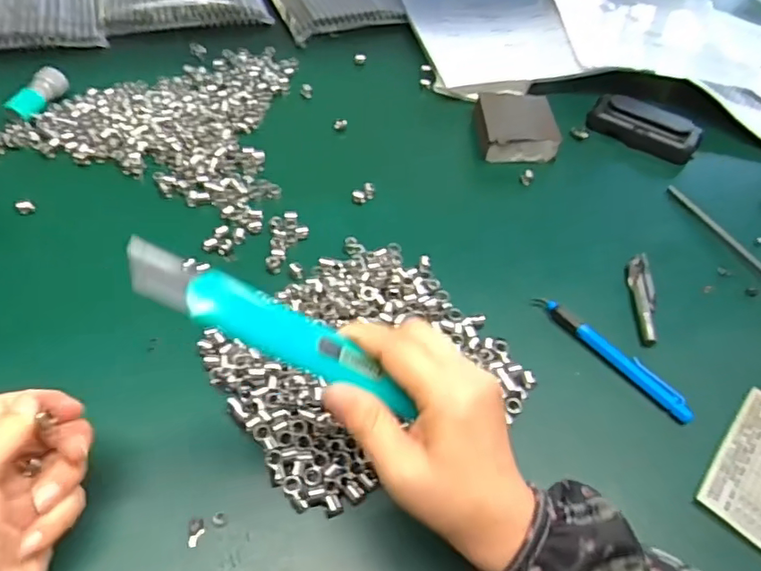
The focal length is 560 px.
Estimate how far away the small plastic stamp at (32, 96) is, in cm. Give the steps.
Edge pixels: (17, 116), (62, 72)
Real span across the view: about 5.7 cm
Span in the image = sqrt((62 - 17)^2 + (116 - 72)^2) = 63 px
Distance = focal length * real span / span in the image = 560 * 5.7 / 63 = 50.7 cm
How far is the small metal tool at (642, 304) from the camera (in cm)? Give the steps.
Edge pixels: (633, 257), (655, 343)
Real span across the view: about 6.8 cm
Span in the image = sqrt((655 - 633)^2 + (343 - 257)^2) = 89 px
Distance = focal length * real span / span in the image = 560 * 6.8 / 89 = 42.8 cm
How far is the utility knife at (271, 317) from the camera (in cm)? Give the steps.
Edge pixels: (128, 261), (411, 399)
Real span across the view: about 14.1 cm
Span in the image = sqrt((411 - 128)^2 + (399 - 261)^2) = 315 px
Distance = focal length * real span / span in the image = 560 * 14.1 / 315 = 25.1 cm
